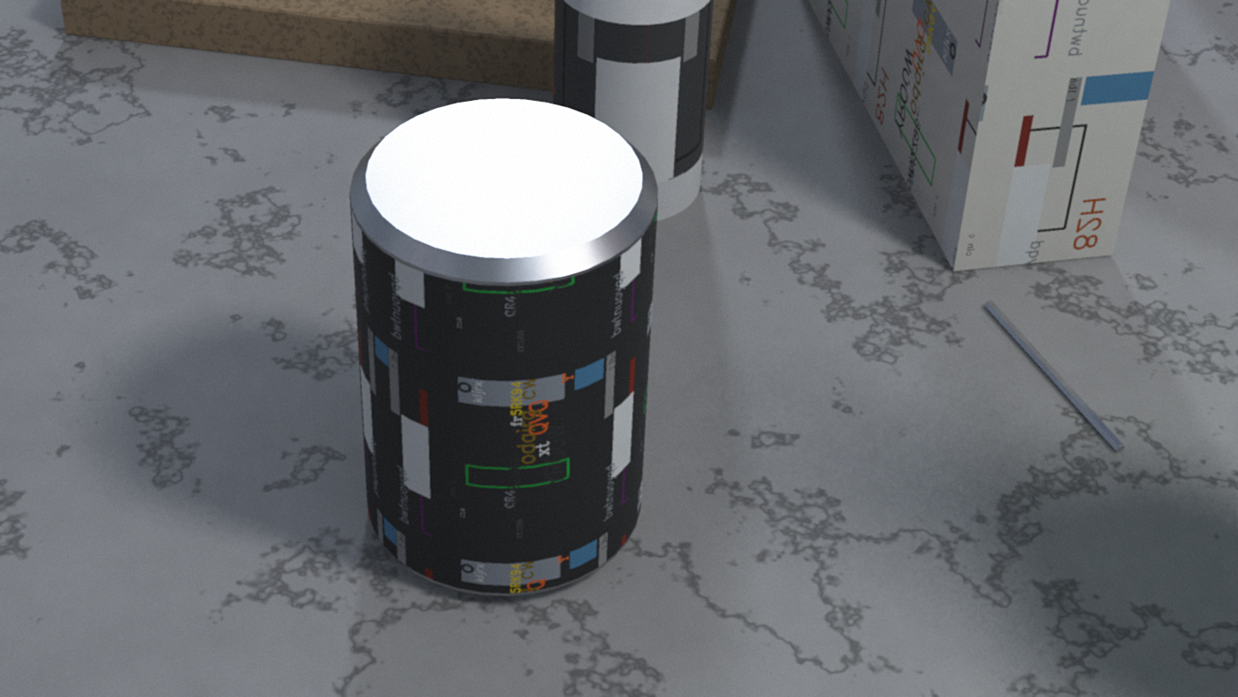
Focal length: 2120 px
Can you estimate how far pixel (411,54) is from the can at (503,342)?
My estimate is 26.9 centimeters.
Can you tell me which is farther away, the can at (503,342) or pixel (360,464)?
Pixel (360,464) is further.
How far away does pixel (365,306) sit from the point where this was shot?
I'd estimate 51.2 centimeters.
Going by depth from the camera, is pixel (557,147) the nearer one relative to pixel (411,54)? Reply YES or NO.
YES
